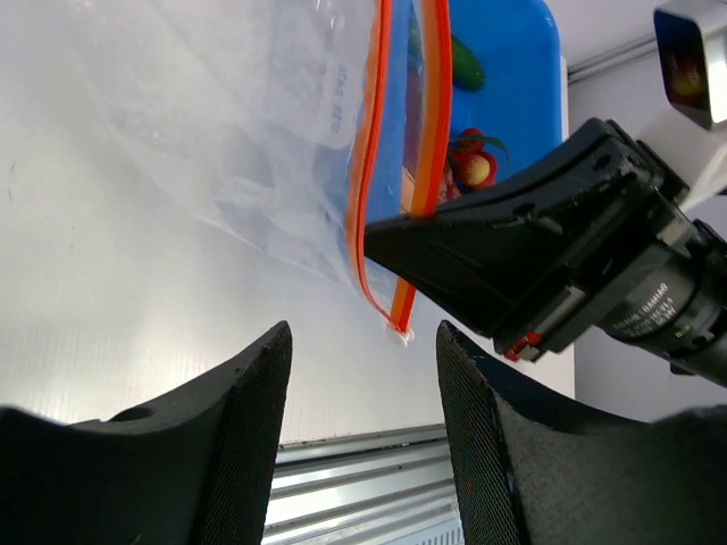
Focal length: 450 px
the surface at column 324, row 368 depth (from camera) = 440 millimetres.
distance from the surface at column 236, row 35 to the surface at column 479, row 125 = 363 millimetres.
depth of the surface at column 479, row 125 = 631 millimetres.
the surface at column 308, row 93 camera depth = 448 millimetres.
